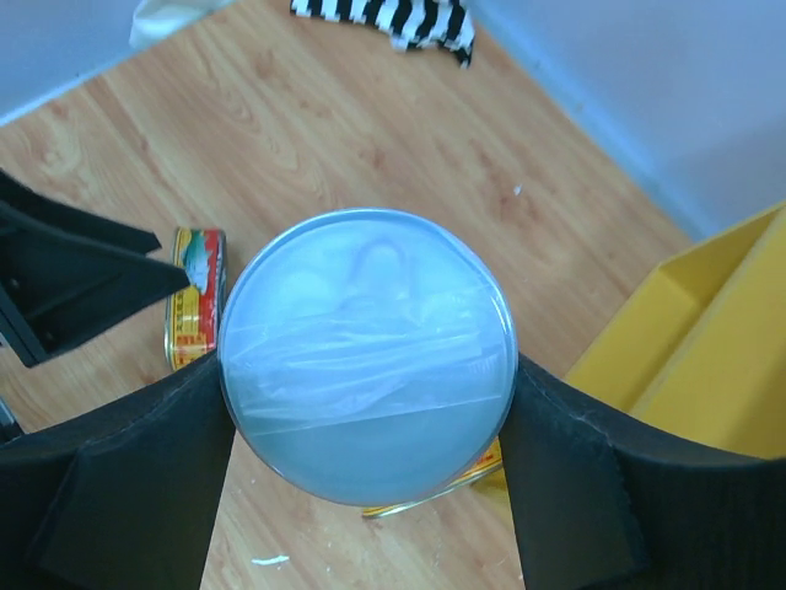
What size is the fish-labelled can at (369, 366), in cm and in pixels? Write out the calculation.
Real span: about 7.6 cm
Endpoints: (347, 210), (390, 506)
Apparent span = sqrt((390 - 347)^2 + (506 - 210)^2) = 299 px
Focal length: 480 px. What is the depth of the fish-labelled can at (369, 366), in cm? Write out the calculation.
Depth = focal length * real span / apparent span = 480 * 7.6 / 299 = 12.2 cm
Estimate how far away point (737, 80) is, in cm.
46.8
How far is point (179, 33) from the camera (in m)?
0.593
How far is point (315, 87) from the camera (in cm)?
59.1
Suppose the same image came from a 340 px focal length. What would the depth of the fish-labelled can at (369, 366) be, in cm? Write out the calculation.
Depth = focal length * real span / apparent span = 340 * 7.6 / 299 = 8.6 cm
